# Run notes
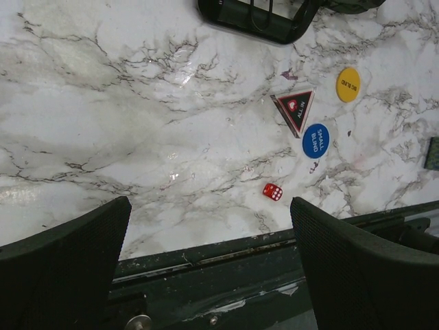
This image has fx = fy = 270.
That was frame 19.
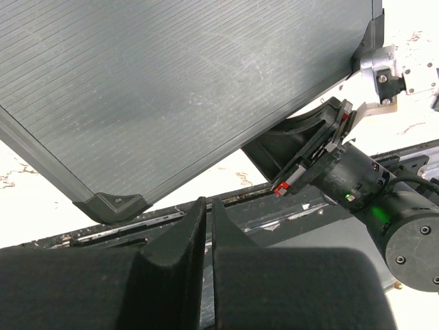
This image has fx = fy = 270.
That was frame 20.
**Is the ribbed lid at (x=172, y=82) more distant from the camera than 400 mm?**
No

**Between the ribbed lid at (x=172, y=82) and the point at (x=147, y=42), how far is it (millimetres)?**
~30 mm

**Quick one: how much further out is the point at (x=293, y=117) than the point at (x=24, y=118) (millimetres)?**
~121 mm

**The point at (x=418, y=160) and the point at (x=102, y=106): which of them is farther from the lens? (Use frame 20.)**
The point at (x=418, y=160)

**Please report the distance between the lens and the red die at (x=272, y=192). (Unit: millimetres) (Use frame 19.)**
~340 mm

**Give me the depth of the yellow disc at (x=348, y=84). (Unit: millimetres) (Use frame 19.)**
~385 mm

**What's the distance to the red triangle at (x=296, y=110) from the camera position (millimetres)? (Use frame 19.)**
~343 mm

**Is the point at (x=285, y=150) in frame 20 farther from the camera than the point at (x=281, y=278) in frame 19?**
No

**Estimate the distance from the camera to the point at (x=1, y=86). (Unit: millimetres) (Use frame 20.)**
~154 mm

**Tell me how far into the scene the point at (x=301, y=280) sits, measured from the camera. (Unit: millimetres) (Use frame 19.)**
~419 mm

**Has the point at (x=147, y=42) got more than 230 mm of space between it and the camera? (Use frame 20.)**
No

